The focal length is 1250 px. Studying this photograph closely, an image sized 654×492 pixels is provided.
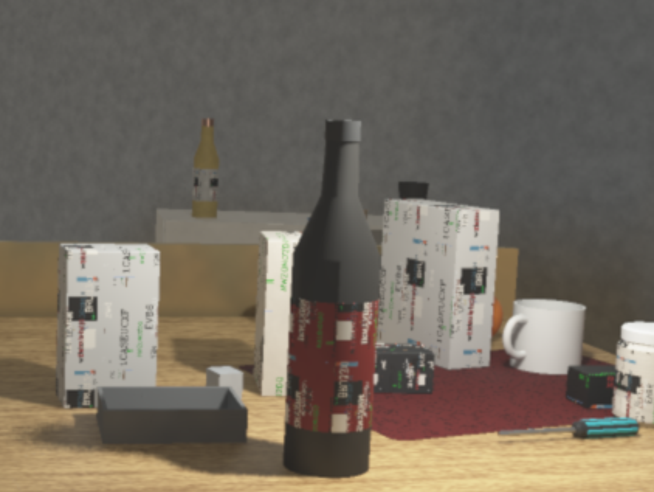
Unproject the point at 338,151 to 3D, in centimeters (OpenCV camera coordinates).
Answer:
(1.0, -7.9, 105.3)

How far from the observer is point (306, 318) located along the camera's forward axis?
1.053m

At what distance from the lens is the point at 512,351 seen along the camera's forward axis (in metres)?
1.540

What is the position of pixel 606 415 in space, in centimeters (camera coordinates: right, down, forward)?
(29.6, 18.0, 134.7)

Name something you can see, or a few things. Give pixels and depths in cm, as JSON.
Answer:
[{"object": "jar", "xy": [651, 374], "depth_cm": 129.2}, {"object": "box", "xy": [106, 320], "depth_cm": 124.7}, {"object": "tray", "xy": [171, 421], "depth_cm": 113.6}]

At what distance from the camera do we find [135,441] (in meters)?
1.131

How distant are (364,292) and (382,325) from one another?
0.613 m

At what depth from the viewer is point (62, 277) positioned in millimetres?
1257

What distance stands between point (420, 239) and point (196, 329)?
351mm

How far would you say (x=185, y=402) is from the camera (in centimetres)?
123.1

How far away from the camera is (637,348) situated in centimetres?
129.8

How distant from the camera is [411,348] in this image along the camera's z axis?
4.650ft

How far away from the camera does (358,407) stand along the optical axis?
106.2 cm
